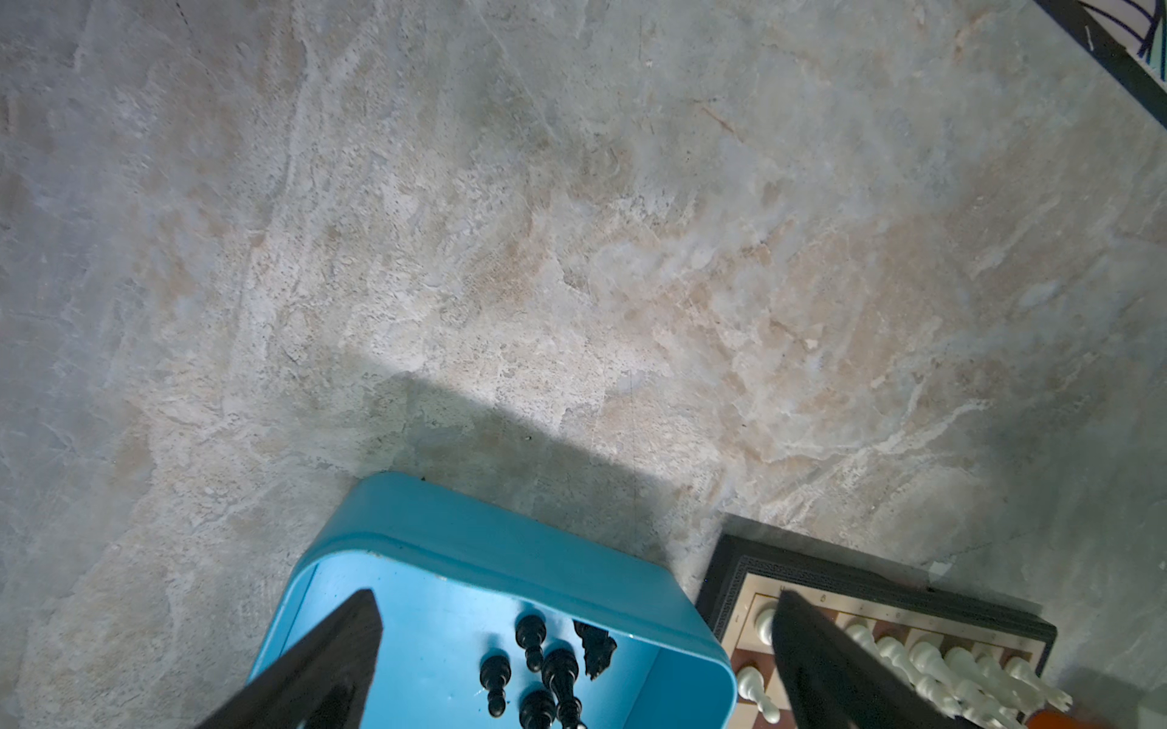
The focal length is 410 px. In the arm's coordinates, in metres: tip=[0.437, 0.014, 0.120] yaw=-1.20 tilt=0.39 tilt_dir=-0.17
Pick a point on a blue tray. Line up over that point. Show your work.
Blue tray: at (459, 565)
Where the gripper would land: (523, 454)
Gap right in the picture ≈ -0.029 m
Gap up in the picture ≈ -0.019 m
Picture right, in the arm's axes = (cos(yaw), sin(yaw)) = (cos(-1.20), sin(-1.20)) = (0.362, -0.932)
Picture up, in the arm's axes = (-sin(yaw), cos(yaw)) = (0.932, 0.362)
Move = gap right × picture right + gap up × picture up = -0.029 × (0.362, -0.932) + (-0.019) × (0.932, 0.362) = (-0.028, 0.020) m
Target = tip + move = (0.437, 0.014) + (-0.028, 0.020) = (0.409, 0.034) m
Distance to move = √((-0.028)² + 0.020²) = 0.034 m
Already lined up (within 0.02 m)? 0.034 ≥ 0.02, so no
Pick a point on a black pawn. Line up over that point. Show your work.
Black pawn: at (529, 631)
Where the gripper would land: (523, 454)
Gap right in the picture ≈ 0.001 m
Gap up in the picture ≈ -0.084 m
Picture right, in the arm's axes = (cos(yaw), sin(yaw)) = (cos(-1.20), sin(-1.20)) = (0.362, -0.932)
Picture up, in the arm's axes = (-sin(yaw), cos(yaw)) = (0.932, 0.362)
Move = gap right × picture right + gap up × picture up = 0.001 × (0.362, -0.932) + (-0.084) × (0.932, 0.362) = (-0.078, -0.031) m
Target = tip + move = (0.437, 0.014) + (-0.078, -0.031) = (0.359, -0.017) m
Distance to move = √((-0.078)² + (-0.031)²) = 0.084 m
Already lined up (within 0.02 m)? 0.084 ≥ 0.02, so no
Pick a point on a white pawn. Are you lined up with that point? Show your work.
White pawn: at (751, 684)
Where the gripper would land: (523, 454)
Gap right in the picture ≈ 0.121 m
Gap up in the picture ≈ -0.125 m
Picture right, in the arm's axes = (cos(yaw), sin(yaw)) = (cos(-1.20), sin(-1.20)) = (0.362, -0.932)
Picture up, in the arm's axes = (-sin(yaw), cos(yaw)) = (0.932, 0.362)
Move = gap right × picture right + gap up × picture up = 0.121 × (0.362, -0.932) + (-0.125) × (0.932, 0.362) = (-0.073, -0.158) m
Target = tip + move = (0.437, 0.014) + (-0.073, -0.158) = (0.364, -0.144) m
Distance to move = √((-0.073)² + (-0.158)²) = 0.174 m
Lined up (within 0.02 m)? 0.174 ≥ 0.02, so no
